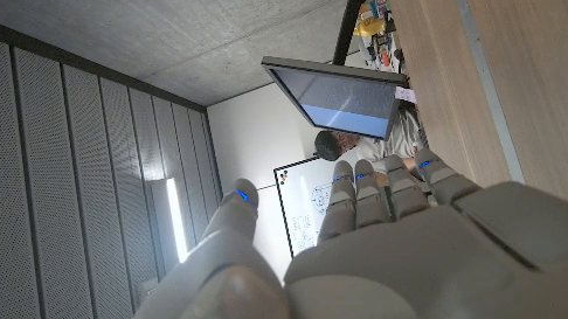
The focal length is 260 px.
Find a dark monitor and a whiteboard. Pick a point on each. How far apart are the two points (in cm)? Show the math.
Dark monitor: pixel (343, 97), depth ≈ 78.6 cm
Whiteboard: pixel (303, 177), depth ≈ 211.6 cm
Difference in the image plane ≈ 34.0 cm
Depth difference = 211.6 − 78.6 = 133.0 cm
Total distance = √(difference in the image plane² + depth difference²) = √(34.0² + 133.0²) = 137.3 cm
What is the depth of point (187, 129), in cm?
233.2
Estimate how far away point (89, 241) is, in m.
1.327
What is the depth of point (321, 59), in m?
2.325
